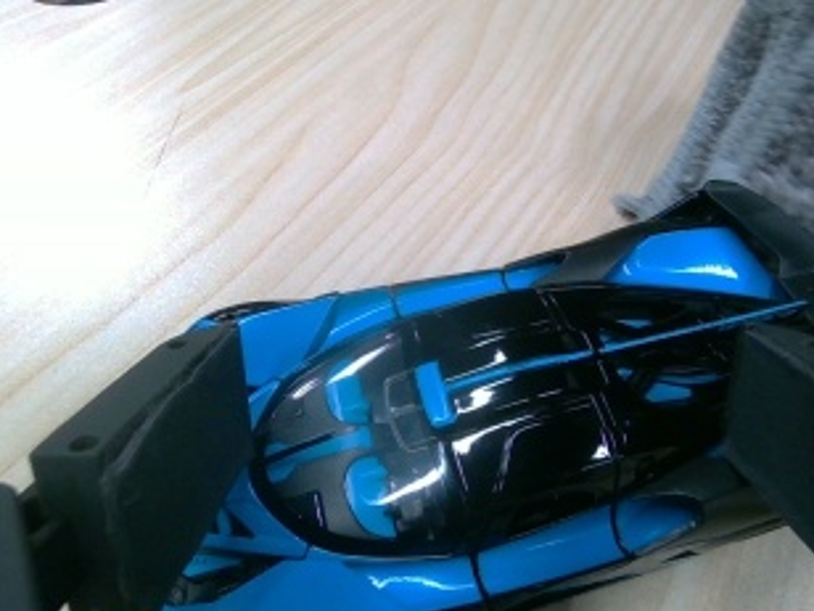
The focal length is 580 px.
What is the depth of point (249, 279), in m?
0.149
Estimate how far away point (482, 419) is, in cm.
9.3
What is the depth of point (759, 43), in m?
0.137
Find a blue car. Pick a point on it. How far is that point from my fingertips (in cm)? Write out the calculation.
Where the fingertips would meet: pixel (480, 355), depth ~ 11.4 cm
Blue car: pixel (487, 472), depth ~ 9.1 cm
Forward = object depth - fingertip depth = 9.1 - 11.4 = -2.3 cm
Right of the fingertips ~ -0.1 cm
Down from the fingertips ~ 1.7 cm
Total distance = sqrt(forward**2 + right**2 + down**2) = sqrt((-2.3)**2 + (-0.1)**2 + 1.7**2) = 2.9 cm
